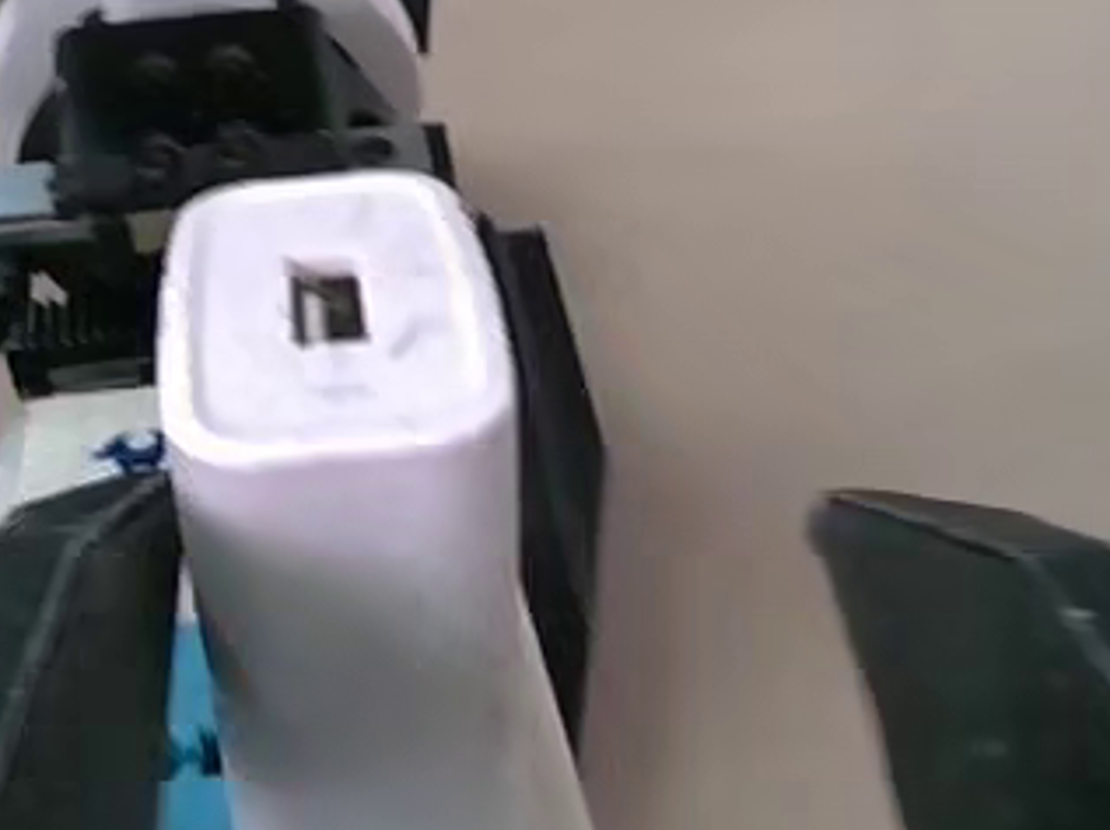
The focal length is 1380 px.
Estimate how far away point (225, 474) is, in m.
0.089
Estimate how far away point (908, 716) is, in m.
0.091
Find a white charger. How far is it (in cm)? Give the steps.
Pixel: (334, 344)
Edges: (188, 563), (515, 527)
Size in the image = √((515 − 188)² + (563 − 527)²) = 329 px
Real size ≈ 2.3 cm
Distance from the camera = focal length × real size / size in the image = 1380 × 2.3 / 329 = 9.6 cm
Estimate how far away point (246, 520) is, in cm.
9.0
